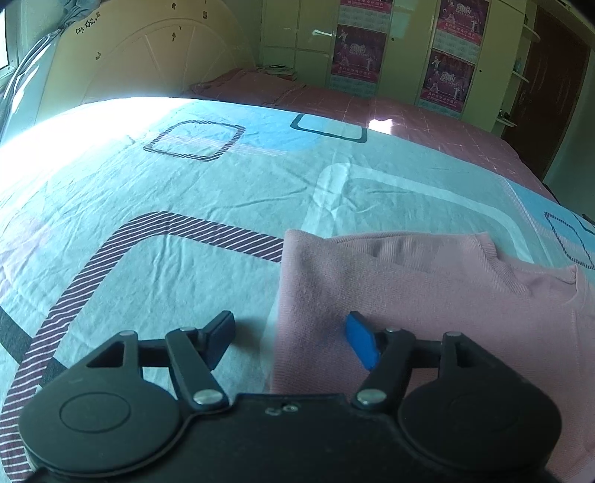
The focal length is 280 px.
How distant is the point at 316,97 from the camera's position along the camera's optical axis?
56.98 inches

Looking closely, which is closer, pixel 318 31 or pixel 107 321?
pixel 107 321

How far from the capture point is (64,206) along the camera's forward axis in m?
0.21

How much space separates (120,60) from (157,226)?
1009 mm

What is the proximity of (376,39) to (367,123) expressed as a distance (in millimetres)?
1234

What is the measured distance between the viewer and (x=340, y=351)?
14.7cm

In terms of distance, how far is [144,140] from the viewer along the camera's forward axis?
1.005ft

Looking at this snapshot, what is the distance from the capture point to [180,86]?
44.42 inches

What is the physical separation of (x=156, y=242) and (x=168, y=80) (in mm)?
1241

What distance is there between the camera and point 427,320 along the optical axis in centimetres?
16.6

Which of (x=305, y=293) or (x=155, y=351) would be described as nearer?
(x=155, y=351)

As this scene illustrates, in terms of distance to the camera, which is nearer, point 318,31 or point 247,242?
point 247,242

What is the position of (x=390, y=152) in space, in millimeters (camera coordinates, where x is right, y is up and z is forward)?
(132, 134, 336)

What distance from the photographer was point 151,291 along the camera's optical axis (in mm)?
166

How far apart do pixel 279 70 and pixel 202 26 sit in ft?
3.21

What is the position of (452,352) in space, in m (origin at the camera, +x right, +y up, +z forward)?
(0.055, -0.034, 0.079)

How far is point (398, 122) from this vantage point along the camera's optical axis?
1.12m

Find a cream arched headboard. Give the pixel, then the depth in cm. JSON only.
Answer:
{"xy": [149, 55], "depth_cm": 83.1}
